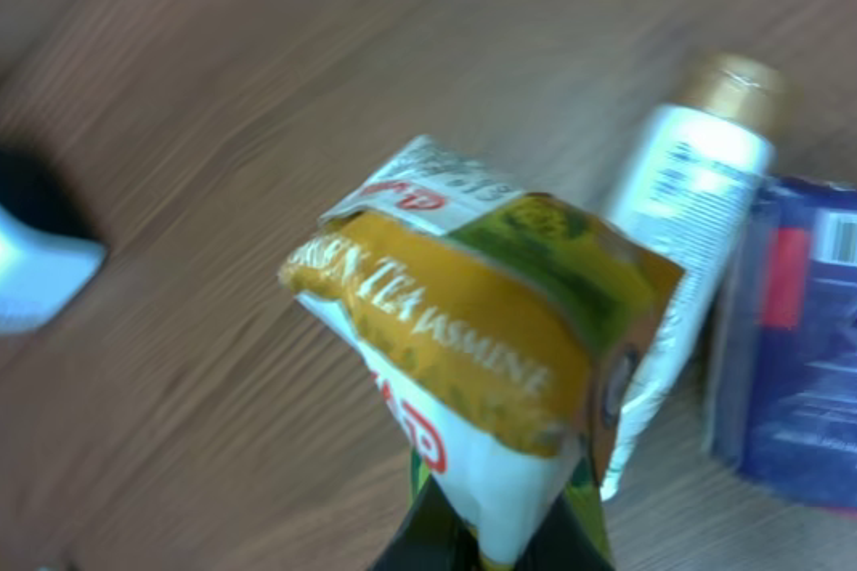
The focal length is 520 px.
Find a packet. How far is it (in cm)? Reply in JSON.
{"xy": [493, 300], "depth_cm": 6.3}
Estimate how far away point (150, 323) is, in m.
0.352
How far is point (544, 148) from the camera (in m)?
0.270
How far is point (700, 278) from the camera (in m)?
0.210
